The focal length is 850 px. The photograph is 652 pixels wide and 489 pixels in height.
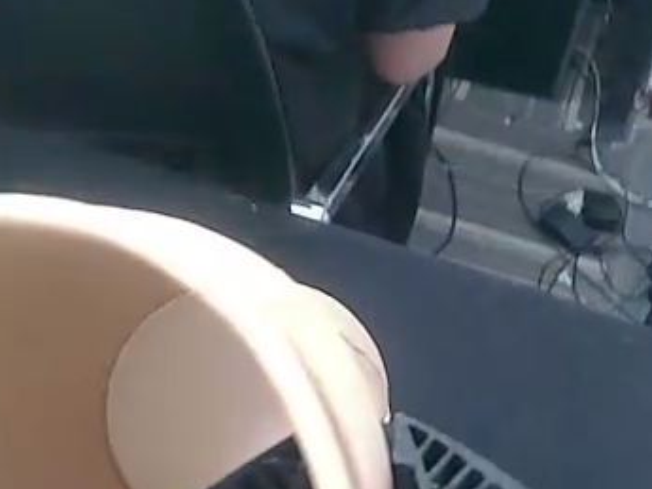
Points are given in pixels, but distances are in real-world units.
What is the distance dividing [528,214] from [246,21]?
3.291 ft

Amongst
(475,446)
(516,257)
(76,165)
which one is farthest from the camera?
(516,257)

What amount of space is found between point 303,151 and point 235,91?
0.14 meters

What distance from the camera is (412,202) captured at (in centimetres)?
94.5

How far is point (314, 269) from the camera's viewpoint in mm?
494

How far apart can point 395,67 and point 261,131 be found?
211 mm

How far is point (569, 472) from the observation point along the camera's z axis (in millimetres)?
414

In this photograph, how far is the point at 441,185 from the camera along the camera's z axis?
58.05 inches

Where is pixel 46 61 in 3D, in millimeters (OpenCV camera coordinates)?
(-176, -116, 592)

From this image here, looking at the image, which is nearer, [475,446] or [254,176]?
[475,446]

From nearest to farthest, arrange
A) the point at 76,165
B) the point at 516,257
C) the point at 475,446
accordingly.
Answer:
the point at 475,446, the point at 76,165, the point at 516,257

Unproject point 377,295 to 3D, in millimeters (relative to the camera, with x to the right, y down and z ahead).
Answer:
(29, 29, 483)

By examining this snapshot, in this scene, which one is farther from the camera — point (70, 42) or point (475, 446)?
point (70, 42)

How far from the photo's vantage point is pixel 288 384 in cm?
11.1

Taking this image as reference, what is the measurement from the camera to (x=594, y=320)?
47.3 centimetres

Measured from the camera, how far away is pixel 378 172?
33.62 inches

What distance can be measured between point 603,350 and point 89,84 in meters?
0.38

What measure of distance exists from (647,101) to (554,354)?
128.7 centimetres

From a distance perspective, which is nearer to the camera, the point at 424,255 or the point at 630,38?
the point at 424,255

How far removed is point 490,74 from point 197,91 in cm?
121.0

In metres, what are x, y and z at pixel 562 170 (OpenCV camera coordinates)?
(0.423, -0.135, 1.502)

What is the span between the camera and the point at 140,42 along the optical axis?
54.8 cm

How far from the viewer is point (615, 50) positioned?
1.68 meters
